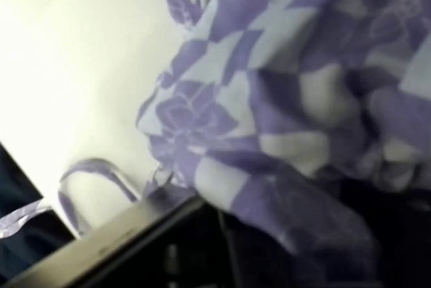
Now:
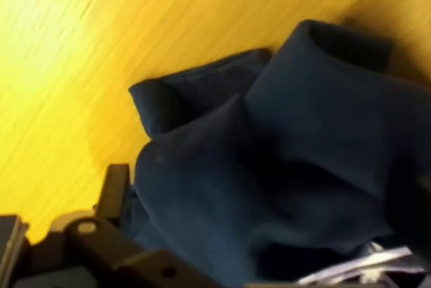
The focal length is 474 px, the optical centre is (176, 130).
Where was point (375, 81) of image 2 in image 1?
hidden
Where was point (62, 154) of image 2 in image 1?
out of view
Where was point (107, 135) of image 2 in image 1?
out of view
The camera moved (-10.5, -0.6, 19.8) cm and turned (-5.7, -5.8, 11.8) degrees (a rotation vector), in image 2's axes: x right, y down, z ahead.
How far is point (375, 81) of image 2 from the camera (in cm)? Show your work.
In image 1: hidden, so can't triangulate
Estimated depth ≈ 15.1 cm
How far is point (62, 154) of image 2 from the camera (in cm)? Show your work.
In image 1: out of view, so can't triangulate
Estimated depth ≈ 29.2 cm
